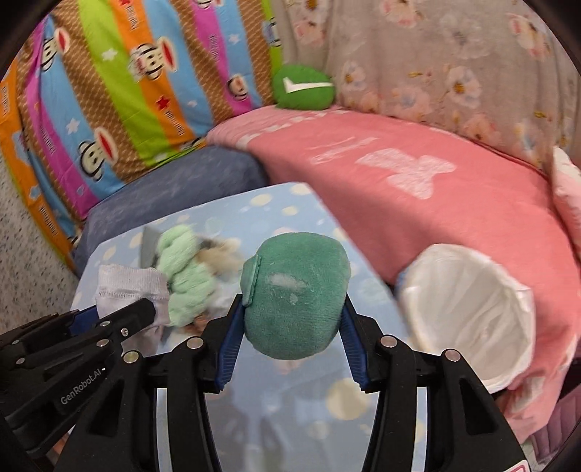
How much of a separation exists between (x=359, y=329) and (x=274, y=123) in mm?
990

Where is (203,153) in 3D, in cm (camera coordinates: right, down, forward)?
(-40.5, -41.3, 91.7)

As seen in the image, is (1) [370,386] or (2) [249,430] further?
(2) [249,430]

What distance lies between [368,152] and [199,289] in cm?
56.5

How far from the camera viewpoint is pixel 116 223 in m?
0.563

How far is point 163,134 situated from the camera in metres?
0.805

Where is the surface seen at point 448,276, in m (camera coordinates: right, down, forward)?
(0.295, 0.062, 0.347)

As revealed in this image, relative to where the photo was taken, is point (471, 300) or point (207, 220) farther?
point (207, 220)

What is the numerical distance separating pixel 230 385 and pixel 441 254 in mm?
381

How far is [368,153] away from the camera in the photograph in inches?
22.67

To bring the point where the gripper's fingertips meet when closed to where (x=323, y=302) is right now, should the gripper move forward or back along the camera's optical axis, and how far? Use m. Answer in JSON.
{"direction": "back", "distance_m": 0.029}

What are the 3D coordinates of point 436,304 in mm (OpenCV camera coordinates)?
(305, 126, 392)

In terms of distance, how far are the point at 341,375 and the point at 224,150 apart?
93.3cm

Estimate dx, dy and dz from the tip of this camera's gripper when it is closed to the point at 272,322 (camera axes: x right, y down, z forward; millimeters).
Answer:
(-10, 1, -27)

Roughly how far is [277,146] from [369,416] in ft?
2.393

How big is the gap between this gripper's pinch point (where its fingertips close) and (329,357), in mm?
170

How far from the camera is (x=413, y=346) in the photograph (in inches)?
9.47

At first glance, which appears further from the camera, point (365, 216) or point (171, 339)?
point (365, 216)

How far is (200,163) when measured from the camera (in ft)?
2.756

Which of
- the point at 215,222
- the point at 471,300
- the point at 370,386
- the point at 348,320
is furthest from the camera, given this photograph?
the point at 215,222

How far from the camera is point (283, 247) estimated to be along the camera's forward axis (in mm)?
118

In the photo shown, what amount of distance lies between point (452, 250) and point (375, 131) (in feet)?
1.976

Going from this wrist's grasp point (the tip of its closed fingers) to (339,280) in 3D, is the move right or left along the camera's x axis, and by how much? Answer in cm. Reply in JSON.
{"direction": "right", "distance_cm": 2.2}

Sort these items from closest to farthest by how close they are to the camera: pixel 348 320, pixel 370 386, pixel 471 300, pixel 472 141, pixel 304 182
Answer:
1. pixel 370 386
2. pixel 348 320
3. pixel 471 300
4. pixel 304 182
5. pixel 472 141

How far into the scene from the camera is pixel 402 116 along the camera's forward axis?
0.870 meters

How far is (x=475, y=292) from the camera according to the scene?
32.4 centimetres

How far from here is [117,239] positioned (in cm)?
50.7
